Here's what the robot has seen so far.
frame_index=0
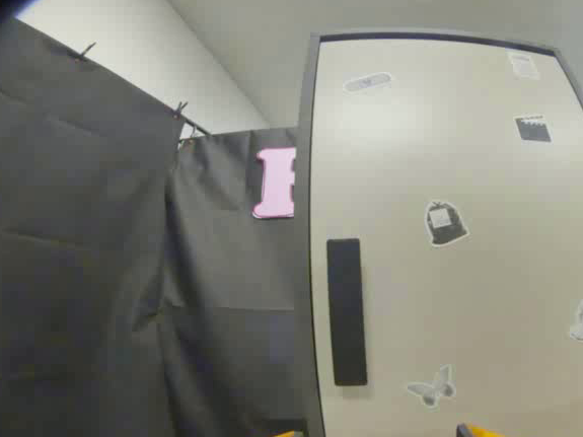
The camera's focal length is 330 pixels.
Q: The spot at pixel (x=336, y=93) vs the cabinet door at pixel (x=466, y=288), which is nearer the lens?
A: cabinet door at pixel (x=466, y=288)
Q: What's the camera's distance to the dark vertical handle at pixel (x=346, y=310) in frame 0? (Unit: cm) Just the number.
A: 29.4
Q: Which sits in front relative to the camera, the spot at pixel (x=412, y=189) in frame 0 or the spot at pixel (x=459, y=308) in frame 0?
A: spot at pixel (x=459, y=308) in frame 0
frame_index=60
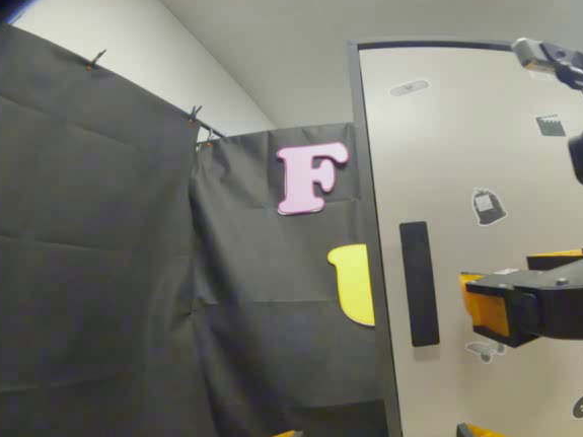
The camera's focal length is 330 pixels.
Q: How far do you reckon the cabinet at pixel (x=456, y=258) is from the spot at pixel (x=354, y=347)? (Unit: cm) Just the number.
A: 76.1
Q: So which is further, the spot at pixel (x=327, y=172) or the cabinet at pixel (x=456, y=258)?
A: spot at pixel (x=327, y=172)
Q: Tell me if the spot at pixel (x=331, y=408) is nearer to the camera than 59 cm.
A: no
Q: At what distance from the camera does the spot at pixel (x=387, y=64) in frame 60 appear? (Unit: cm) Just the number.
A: 45.3
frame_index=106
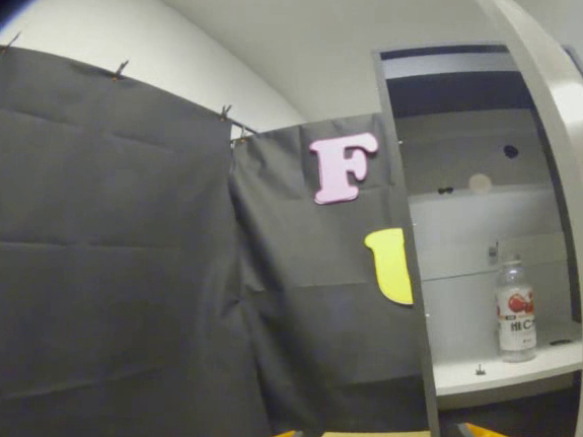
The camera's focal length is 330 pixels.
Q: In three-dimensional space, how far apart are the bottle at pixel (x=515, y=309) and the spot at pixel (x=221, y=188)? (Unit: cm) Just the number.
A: 119.7
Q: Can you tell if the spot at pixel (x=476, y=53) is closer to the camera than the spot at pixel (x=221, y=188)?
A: yes
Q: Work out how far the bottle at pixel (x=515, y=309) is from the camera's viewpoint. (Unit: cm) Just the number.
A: 44.1
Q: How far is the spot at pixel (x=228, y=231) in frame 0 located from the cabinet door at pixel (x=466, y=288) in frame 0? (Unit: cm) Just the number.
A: 98.8
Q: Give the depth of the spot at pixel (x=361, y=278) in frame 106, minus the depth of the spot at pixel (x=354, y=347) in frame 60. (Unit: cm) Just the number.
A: 16.7
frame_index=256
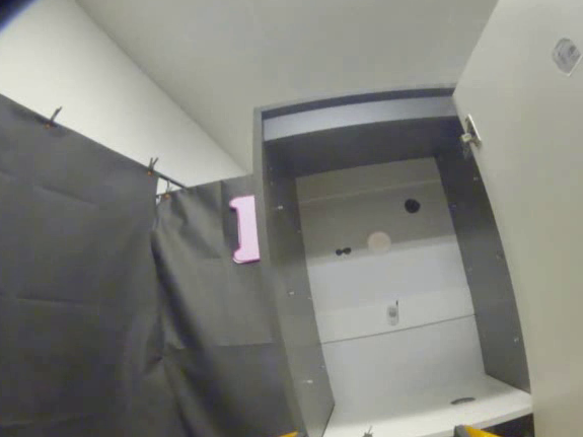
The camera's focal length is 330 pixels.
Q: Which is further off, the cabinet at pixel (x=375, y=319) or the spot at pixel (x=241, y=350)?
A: spot at pixel (x=241, y=350)
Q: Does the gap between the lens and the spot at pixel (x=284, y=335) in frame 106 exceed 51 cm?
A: yes
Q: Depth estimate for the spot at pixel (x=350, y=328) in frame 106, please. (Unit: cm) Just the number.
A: 108.8
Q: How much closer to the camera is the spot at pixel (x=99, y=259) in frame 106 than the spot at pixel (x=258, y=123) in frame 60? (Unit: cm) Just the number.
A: 198.4
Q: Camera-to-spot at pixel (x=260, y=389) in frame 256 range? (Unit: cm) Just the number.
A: 55.6
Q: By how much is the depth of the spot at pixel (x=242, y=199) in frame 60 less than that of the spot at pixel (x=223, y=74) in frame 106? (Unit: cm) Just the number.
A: 83.5
